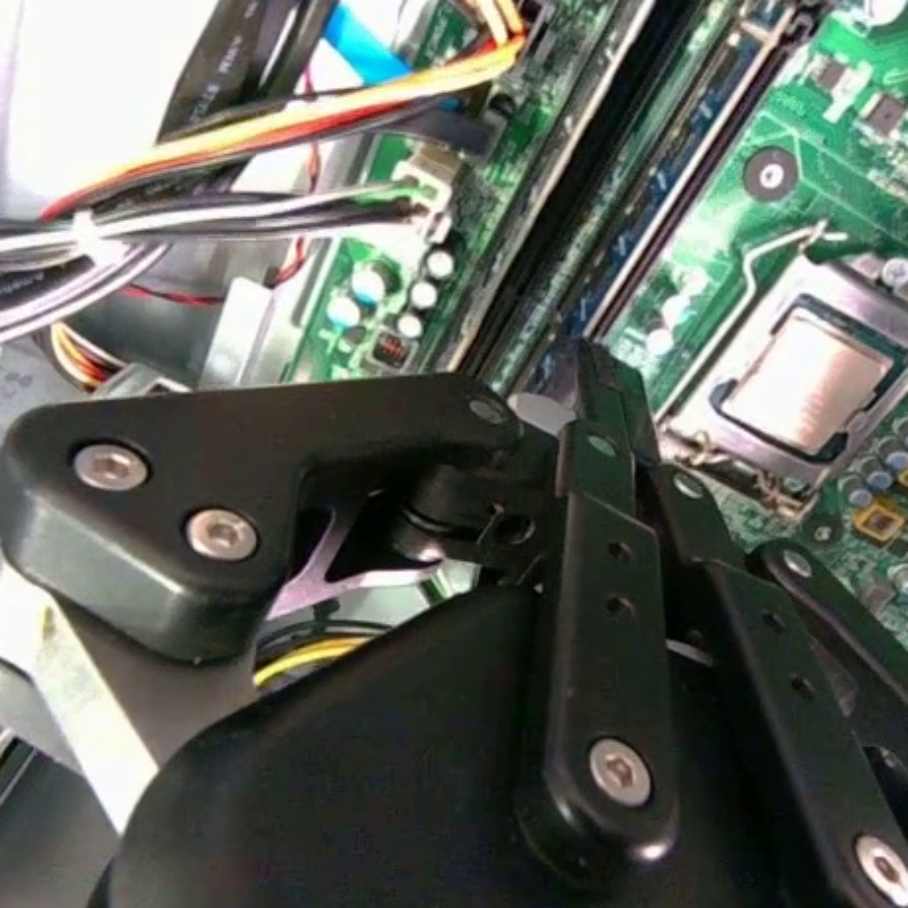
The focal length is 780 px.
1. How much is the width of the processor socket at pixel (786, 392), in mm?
About 60 mm.
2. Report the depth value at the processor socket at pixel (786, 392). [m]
About 0.197 m.
